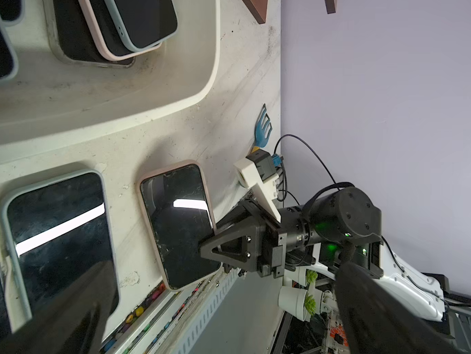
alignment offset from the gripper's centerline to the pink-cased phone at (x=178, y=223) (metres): left by 0.06, down by 0.12
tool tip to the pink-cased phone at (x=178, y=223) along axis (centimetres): 15
